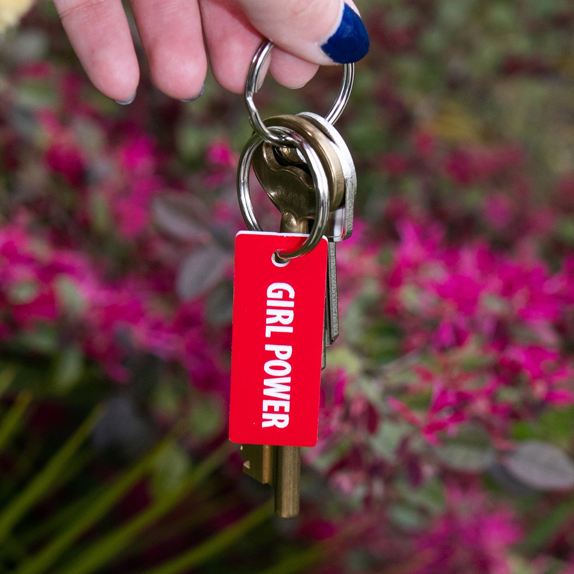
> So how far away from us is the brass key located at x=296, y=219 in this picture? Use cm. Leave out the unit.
19.5
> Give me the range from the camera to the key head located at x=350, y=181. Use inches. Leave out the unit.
7.2
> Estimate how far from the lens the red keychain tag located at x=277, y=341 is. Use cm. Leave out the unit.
19.2
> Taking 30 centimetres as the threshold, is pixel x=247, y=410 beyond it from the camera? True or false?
False
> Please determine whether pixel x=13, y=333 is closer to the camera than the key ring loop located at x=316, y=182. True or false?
False
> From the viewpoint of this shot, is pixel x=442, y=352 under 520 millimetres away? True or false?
True
